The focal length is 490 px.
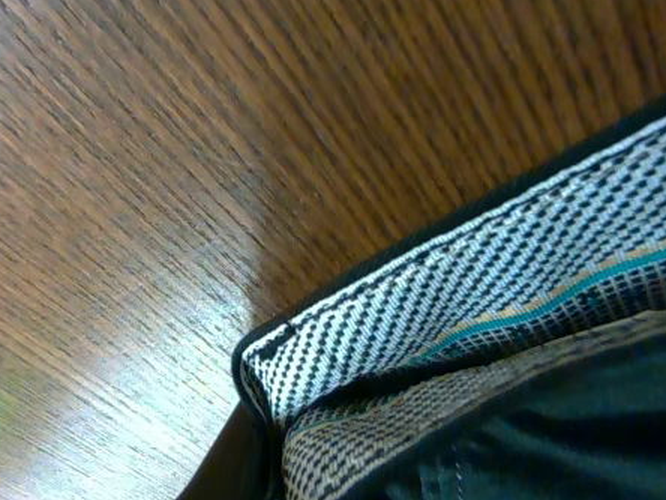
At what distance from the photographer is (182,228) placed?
73 millimetres

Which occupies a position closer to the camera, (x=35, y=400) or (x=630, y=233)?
(x=630, y=233)

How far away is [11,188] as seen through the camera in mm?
69

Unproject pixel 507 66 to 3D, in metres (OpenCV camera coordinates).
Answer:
(0.020, -0.022, 0.059)

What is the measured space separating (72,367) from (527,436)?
0.09 m

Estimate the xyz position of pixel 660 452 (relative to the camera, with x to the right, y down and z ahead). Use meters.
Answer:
(0.058, 0.036, 0.092)

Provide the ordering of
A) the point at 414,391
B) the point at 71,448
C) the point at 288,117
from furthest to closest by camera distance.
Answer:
the point at 71,448 → the point at 414,391 → the point at 288,117

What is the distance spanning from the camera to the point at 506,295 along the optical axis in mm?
78

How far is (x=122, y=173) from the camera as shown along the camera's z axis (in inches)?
2.64

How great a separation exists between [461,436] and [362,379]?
19 mm

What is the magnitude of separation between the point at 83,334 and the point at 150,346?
0.042ft

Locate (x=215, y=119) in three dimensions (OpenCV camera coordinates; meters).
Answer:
(-0.016, -0.017, 0.063)

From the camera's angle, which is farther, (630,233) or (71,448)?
(71,448)

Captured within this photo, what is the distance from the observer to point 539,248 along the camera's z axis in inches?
2.87

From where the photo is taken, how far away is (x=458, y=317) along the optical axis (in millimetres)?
81

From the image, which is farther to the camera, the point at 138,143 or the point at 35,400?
the point at 35,400

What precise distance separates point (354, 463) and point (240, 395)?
0.03m

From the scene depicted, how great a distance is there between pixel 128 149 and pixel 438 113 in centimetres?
4.2

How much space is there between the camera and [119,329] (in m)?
0.09

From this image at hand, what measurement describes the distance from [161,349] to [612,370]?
0.252ft

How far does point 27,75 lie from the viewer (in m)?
0.06

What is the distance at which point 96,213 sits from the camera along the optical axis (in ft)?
0.23

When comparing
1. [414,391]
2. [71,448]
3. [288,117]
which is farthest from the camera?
[71,448]
